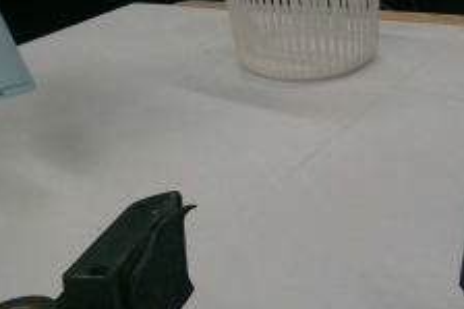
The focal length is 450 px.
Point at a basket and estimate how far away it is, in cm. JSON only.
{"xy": [301, 19], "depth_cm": 32.5}
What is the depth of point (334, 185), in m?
0.245
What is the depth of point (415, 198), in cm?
22.7
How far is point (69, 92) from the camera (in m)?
0.411
